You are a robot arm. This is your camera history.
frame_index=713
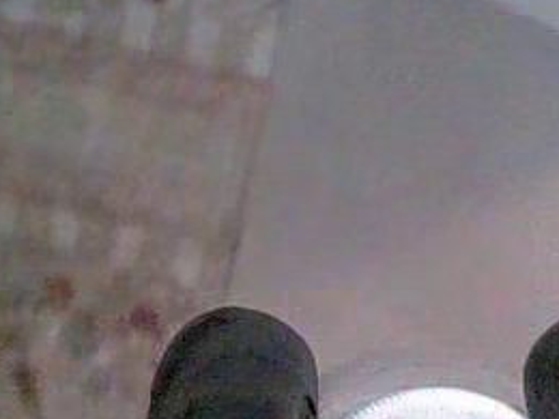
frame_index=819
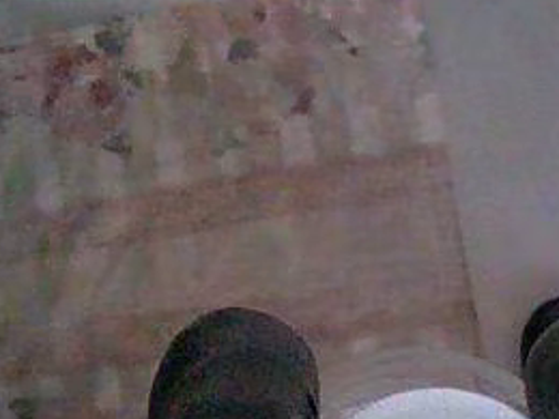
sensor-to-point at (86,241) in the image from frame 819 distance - 68.8 centimetres.
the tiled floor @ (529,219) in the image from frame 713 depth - 61.9 centimetres.
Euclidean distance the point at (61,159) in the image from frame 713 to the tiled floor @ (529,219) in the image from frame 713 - 35.7 centimetres.
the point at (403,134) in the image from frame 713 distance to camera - 64.6 centimetres.
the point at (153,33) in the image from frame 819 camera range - 67.7 centimetres.
